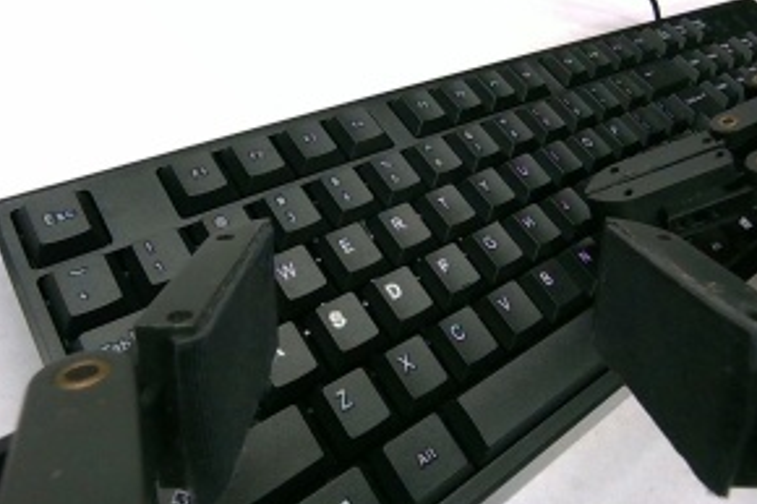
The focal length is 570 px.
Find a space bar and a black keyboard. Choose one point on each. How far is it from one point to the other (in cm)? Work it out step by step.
Space bar: pixel (505, 406), depth ≈ 14.5 cm
Black keyboard: pixel (413, 186), depth ≈ 18.0 cm
Offset across the image ≈ 6.2 cm
Depth offset = 18.0 - 14.5 = 3.5 cm
Straight-line distance = √(offset across the image² + depth offset²) = √(6.2² + 3.5²) = 7.1 cm
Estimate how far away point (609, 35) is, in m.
0.28
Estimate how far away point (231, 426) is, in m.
0.08
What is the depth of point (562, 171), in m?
0.20
